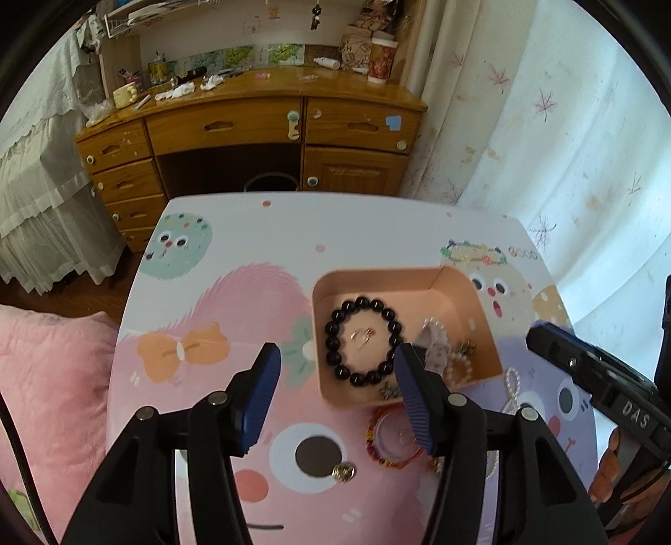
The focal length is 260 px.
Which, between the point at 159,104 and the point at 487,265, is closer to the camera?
the point at 487,265

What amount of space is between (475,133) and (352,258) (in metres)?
0.43

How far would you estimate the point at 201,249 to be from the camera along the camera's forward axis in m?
0.30

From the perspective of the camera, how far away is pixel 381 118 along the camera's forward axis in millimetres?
614

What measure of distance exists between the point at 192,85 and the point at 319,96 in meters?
0.41

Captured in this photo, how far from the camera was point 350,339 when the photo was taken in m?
0.26

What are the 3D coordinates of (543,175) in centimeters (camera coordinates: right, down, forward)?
(40.6, -21.1, 34.3)

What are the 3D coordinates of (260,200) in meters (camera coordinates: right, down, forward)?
(-0.109, -0.125, 0.360)

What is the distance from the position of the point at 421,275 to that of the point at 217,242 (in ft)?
0.83

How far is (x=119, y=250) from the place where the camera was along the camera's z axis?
91.9 cm

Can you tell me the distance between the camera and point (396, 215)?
1.224ft

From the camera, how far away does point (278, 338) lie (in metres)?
0.25

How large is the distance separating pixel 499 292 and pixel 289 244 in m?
0.30

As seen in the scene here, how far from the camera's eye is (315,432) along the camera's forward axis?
0.20 meters

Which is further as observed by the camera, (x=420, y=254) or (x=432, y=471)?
(x=420, y=254)

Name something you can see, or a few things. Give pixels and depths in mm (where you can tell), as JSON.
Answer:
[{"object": "gold coin charm", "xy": [343, 473], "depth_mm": 184}, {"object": "black bead bracelet", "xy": [336, 325]}, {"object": "wooden desk", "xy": [252, 126], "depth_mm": 604}, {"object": "bin", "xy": [271, 182], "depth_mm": 1079}, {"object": "small table", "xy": [235, 235], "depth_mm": 318}, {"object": "small silver ring", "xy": [364, 333]}]

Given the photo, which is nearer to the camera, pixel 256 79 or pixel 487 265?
pixel 487 265

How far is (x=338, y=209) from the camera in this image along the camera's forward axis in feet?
1.20
